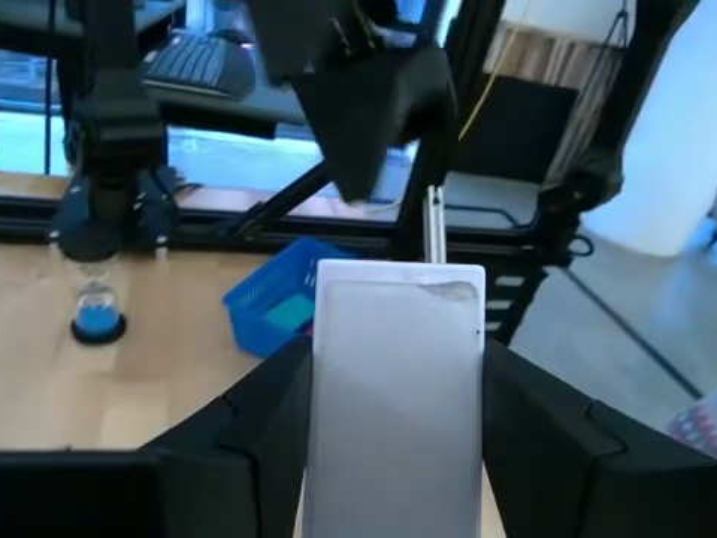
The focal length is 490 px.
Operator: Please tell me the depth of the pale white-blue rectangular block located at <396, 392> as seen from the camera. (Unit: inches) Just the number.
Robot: 4
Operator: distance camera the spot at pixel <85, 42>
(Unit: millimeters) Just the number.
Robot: 436
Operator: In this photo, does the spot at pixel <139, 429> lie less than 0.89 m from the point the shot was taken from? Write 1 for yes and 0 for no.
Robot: 1
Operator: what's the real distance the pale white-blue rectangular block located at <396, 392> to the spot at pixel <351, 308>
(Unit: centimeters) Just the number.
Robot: 2
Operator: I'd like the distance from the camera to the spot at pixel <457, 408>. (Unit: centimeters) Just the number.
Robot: 10
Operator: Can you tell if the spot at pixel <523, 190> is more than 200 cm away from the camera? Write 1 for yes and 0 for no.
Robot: 1
